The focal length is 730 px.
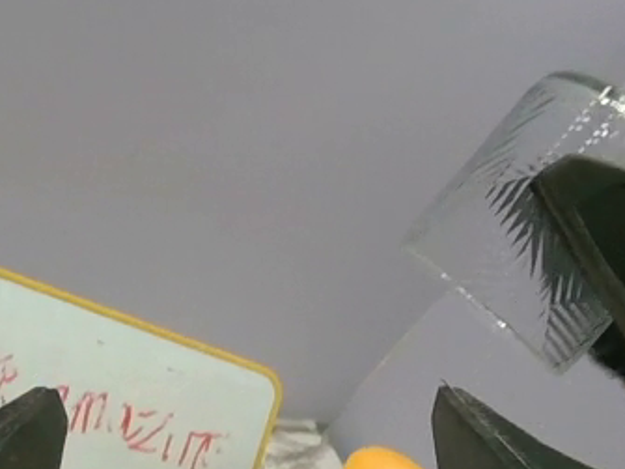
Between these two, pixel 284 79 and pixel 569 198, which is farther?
pixel 284 79

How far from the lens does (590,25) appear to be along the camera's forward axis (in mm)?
842

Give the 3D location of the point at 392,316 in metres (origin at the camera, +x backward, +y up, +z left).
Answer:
(-1.043, -0.118, -0.113)

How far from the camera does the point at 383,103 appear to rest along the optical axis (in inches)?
30.53

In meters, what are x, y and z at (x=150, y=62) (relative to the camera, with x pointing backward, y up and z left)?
(-0.627, 0.143, 0.137)

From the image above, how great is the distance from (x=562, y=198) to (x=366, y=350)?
0.88 meters

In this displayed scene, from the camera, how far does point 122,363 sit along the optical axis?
58.6cm

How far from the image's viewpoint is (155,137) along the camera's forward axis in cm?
67.5

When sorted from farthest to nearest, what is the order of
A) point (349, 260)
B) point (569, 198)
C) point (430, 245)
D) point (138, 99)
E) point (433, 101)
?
point (349, 260)
point (433, 101)
point (138, 99)
point (430, 245)
point (569, 198)

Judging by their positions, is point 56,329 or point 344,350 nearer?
point 56,329

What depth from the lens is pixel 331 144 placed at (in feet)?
2.56

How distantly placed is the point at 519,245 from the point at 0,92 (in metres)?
0.49

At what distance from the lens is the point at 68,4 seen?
1.856ft

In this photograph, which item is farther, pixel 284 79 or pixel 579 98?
pixel 284 79

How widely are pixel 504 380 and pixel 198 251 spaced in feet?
1.47

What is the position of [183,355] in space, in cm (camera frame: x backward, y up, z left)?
(-61.4, -10.4, 11.0)

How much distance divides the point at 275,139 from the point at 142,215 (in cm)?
15.2

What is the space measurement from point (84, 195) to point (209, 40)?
183 millimetres

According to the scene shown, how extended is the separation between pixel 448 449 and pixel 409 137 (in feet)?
2.32

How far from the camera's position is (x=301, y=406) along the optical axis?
108.6cm

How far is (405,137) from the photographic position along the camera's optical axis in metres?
0.82

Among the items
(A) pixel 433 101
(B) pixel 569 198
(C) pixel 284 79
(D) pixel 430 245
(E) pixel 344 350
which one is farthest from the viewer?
(E) pixel 344 350

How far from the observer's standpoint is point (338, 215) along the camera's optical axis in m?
0.86
